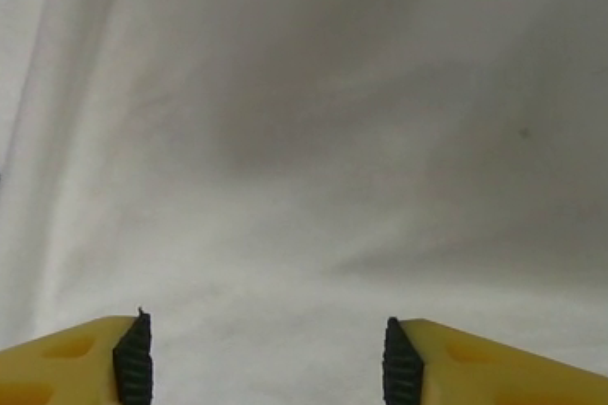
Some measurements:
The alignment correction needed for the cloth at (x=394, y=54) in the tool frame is 0.021 m right and 0.033 m up.
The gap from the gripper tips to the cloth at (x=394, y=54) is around 0.052 m.
